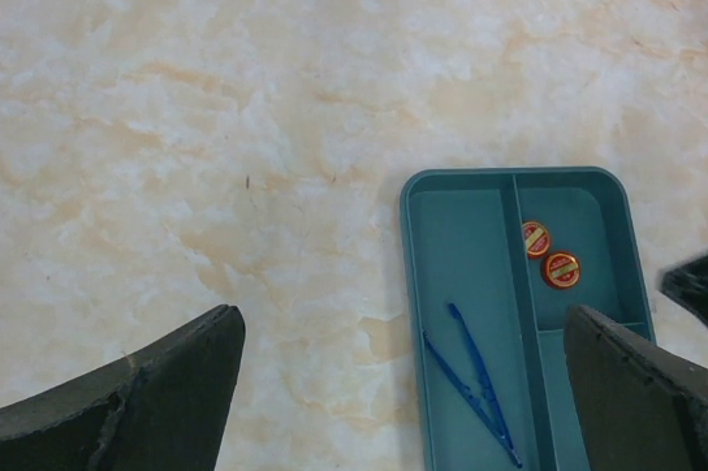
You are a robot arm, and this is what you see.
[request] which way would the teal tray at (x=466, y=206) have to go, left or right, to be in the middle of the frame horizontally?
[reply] left
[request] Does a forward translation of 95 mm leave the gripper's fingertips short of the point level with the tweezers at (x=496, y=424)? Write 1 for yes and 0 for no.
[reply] 0
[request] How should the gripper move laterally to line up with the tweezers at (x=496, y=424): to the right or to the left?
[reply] right
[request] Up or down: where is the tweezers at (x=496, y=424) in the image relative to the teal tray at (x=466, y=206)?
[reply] down
